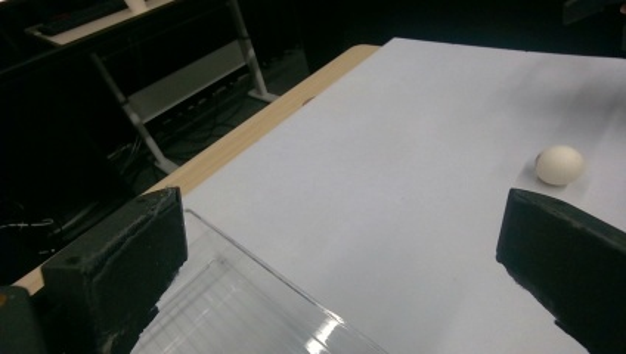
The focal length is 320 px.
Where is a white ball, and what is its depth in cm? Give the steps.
Pixel: (560, 162)
Edges: (560, 146), (560, 185)
Size in the image = 185 - 146 = 39 px
Actual size ~ 3.8 cm
Depth = focal length * actual size / size in the image = 320 * 3.8 / 39 = 31.2 cm
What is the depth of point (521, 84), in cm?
47.4
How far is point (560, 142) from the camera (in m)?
0.374
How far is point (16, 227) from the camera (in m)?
1.205
